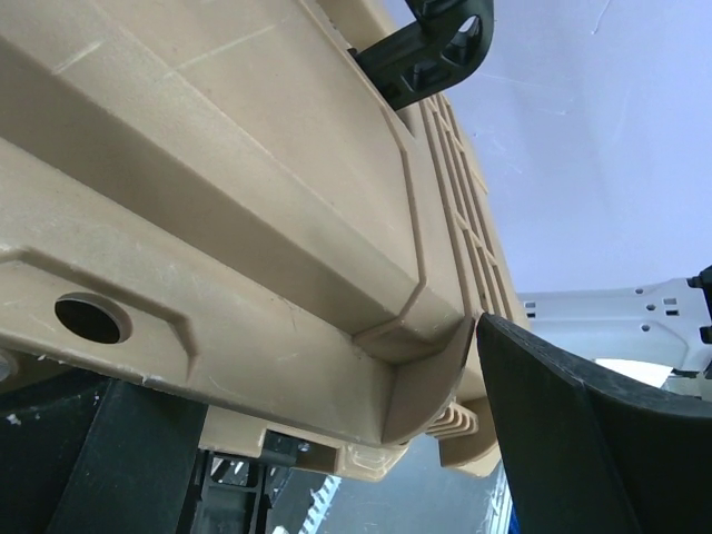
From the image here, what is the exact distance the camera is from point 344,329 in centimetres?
13.5

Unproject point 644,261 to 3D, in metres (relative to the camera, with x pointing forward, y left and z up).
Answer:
(0.641, -0.428, 0.011)

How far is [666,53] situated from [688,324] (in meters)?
0.349

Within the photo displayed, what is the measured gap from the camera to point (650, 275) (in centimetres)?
64.8

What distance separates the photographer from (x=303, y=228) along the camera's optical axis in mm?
109

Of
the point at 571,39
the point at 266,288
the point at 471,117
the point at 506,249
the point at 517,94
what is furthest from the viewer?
the point at 506,249

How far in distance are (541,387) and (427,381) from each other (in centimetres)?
4.6

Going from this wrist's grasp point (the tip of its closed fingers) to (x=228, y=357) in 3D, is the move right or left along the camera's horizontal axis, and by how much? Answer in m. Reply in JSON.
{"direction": "left", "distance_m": 0.027}

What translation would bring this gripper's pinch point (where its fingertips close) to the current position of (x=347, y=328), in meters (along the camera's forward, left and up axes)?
(-0.014, 0.000, -0.001)

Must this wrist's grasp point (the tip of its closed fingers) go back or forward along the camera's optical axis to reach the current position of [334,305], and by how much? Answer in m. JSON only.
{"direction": "back", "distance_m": 0.023}

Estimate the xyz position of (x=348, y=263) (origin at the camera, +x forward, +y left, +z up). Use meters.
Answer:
(0.118, 0.002, 0.002)

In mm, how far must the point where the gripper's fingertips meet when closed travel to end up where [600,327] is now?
291

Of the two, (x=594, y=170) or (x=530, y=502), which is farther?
(x=594, y=170)

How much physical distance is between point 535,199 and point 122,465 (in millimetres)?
664

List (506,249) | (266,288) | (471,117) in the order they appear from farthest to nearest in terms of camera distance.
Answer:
(506,249), (471,117), (266,288)

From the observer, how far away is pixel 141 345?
8.3 cm

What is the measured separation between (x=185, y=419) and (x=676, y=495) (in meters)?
0.103

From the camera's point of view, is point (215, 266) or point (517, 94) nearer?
point (215, 266)

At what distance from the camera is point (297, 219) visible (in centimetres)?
10.8

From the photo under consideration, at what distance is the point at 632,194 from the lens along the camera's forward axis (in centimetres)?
59.4

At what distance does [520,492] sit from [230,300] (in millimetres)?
88

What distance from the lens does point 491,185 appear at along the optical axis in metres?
0.665

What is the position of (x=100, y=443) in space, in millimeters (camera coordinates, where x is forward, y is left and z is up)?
(77, 45, -31)

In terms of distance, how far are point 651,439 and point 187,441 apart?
0.104 meters

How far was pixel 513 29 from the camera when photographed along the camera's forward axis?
0.539 meters

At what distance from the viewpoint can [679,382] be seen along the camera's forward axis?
1.132 feet

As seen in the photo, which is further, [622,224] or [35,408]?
[622,224]
